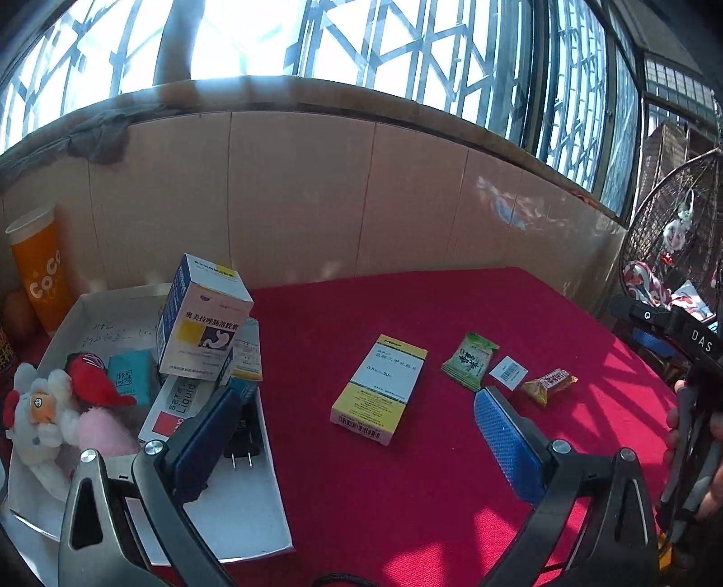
the yellow-and-white box near column 370, row 406 grasp width - 55mm.
the red cloth near column 420, row 510 distance from lens - 165mm.
foreground pick, the green snack packet vs the yellow-and-white box near column 370, row 406 - The yellow-and-white box.
